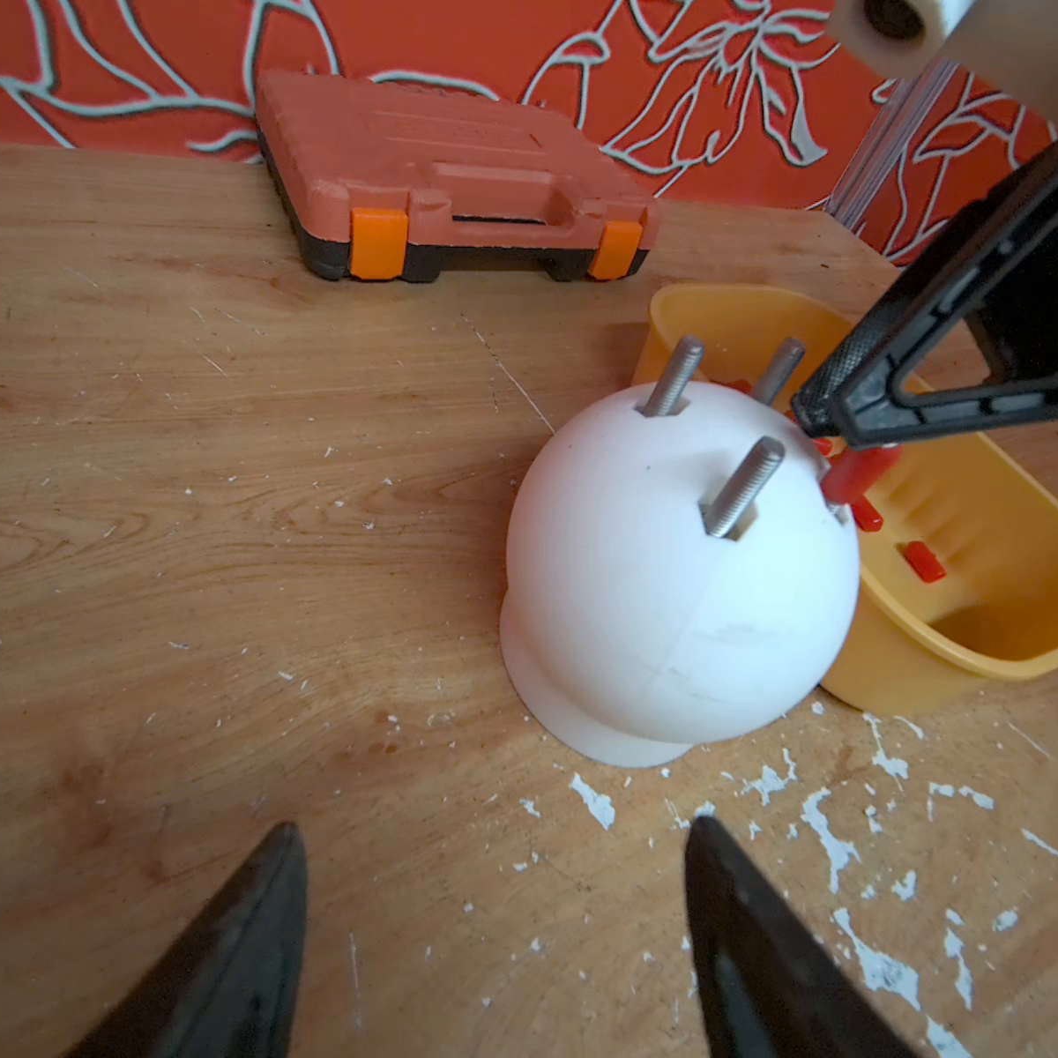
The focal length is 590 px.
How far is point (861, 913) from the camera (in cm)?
21.2
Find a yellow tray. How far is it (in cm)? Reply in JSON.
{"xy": [1031, 600], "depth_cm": 30.1}
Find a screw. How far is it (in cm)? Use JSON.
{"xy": [742, 487], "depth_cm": 14.9}
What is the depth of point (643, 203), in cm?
44.1
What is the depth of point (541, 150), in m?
0.463
